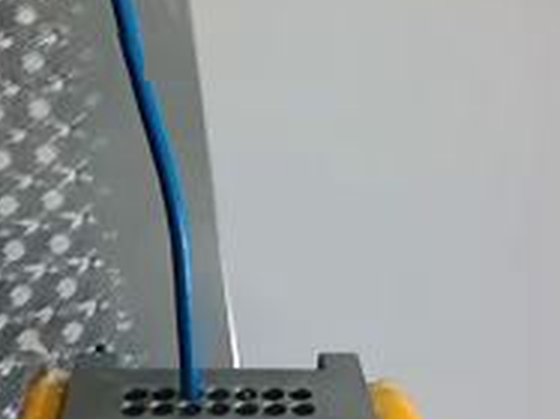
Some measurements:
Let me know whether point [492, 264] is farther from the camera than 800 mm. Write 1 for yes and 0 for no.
1
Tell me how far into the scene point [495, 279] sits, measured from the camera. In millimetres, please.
Approx. 1082 mm.
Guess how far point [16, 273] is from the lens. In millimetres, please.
Approx. 387 mm.
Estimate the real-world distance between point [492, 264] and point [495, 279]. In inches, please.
Approx. 0.7 in.
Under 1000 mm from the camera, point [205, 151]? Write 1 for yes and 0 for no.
1
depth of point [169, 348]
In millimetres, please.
Approx. 403 mm.
